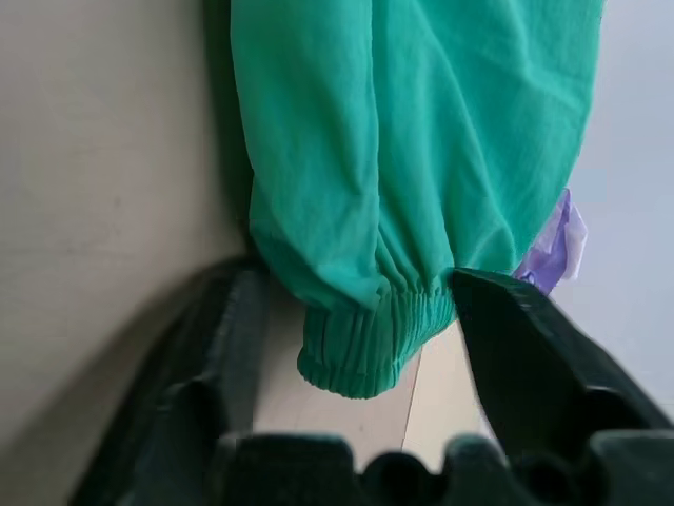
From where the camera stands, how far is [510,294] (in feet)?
0.26

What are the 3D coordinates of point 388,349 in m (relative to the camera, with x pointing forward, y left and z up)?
(0.106, -0.013, -0.025)

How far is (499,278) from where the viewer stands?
9.1cm

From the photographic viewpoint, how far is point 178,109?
7.4 cm

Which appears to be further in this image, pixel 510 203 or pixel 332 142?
pixel 510 203

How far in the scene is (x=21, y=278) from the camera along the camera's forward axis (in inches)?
2.37

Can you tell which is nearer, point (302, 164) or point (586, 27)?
point (302, 164)

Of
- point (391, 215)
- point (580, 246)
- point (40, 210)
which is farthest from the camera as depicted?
point (580, 246)

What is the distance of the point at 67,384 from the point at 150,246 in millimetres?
26

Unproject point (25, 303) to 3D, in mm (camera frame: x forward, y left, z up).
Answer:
(61, 46, -8)

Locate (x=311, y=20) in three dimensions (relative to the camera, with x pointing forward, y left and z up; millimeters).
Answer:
(68, 4, 37)

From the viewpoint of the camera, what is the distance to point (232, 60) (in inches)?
3.18

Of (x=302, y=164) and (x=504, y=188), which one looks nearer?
(x=302, y=164)

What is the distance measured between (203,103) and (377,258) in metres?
0.05

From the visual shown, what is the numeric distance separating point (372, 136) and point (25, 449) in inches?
3.07

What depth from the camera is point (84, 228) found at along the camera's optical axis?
6.7 centimetres

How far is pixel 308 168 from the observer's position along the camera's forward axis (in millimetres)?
78

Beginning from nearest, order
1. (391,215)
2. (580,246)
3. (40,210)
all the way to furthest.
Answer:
(40,210) → (391,215) → (580,246)

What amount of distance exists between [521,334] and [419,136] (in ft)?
0.15

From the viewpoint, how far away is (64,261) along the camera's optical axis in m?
0.07

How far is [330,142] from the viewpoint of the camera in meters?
0.08

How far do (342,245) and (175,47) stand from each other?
0.05 m

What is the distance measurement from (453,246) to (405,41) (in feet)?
0.17
